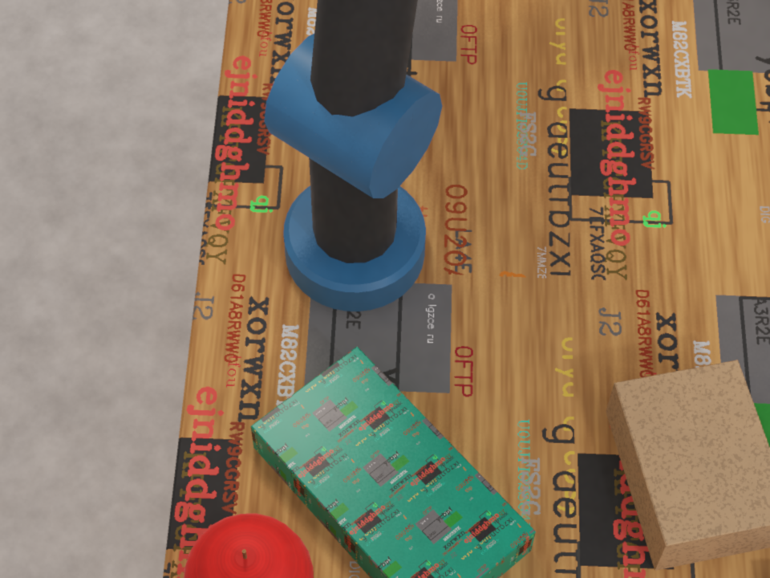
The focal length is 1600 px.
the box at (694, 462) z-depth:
1043mm
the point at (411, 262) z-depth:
1132mm
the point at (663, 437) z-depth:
1052mm
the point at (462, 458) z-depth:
1053mm
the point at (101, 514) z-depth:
2035mm
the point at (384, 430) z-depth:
1063mm
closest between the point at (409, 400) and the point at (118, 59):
the point at (409, 400)
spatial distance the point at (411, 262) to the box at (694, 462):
243mm
